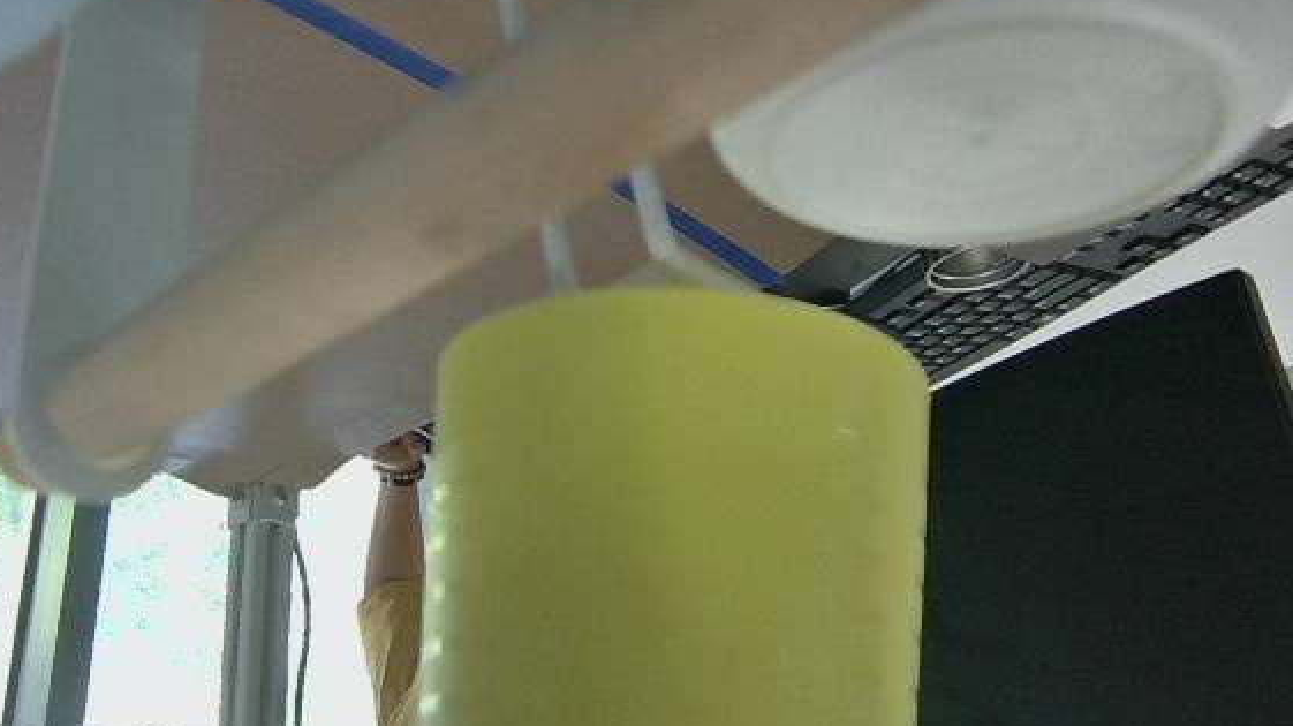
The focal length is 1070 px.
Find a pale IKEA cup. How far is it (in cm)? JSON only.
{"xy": [676, 549], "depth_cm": 11.0}
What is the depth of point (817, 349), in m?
0.118
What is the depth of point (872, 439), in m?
0.121
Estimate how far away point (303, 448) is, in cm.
63.3
